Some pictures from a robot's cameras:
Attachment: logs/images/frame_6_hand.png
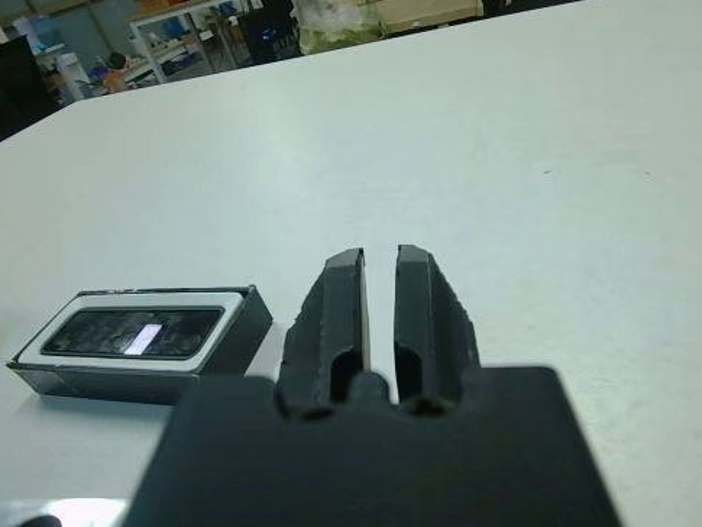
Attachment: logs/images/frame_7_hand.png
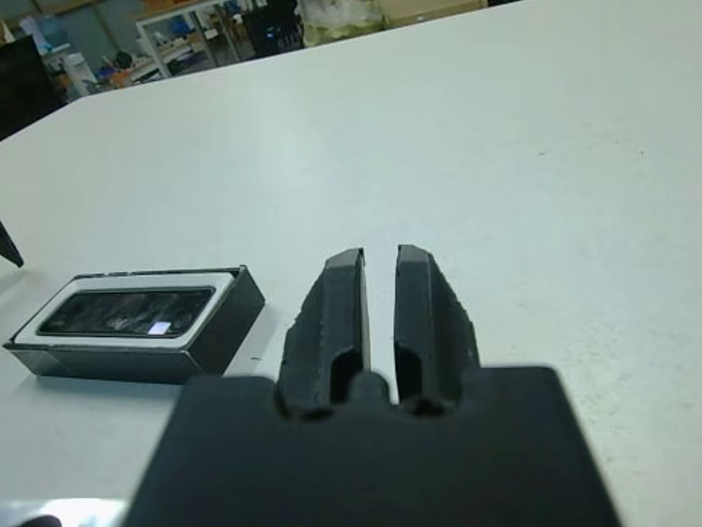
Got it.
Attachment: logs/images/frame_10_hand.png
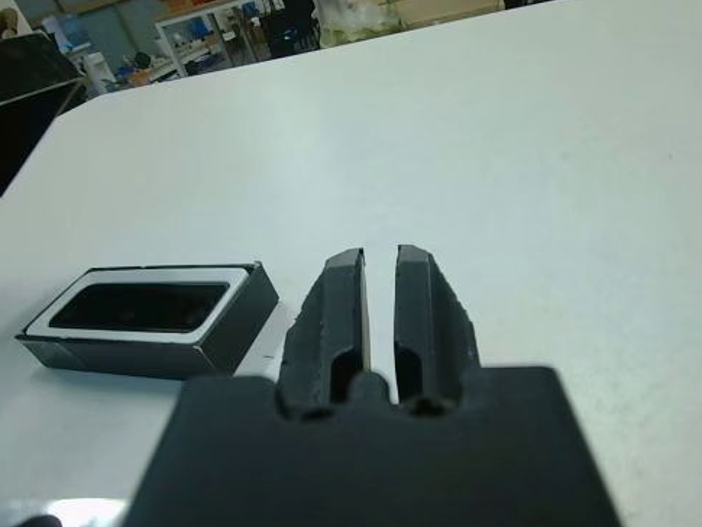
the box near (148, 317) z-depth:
18.4 cm
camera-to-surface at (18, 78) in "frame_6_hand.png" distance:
193.5 cm
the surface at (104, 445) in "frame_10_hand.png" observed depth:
16.4 cm
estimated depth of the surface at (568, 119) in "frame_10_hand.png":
26.6 cm
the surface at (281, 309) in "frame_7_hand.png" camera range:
20.1 cm
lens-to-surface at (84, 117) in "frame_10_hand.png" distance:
72.2 cm
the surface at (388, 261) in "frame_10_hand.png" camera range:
20.4 cm
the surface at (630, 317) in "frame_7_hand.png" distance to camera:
14.2 cm
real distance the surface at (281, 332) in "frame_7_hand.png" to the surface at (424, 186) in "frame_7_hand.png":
12.1 cm
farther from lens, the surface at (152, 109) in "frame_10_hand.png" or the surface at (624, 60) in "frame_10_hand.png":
the surface at (152, 109) in "frame_10_hand.png"
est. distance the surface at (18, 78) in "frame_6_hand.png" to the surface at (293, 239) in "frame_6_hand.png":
231.0 cm
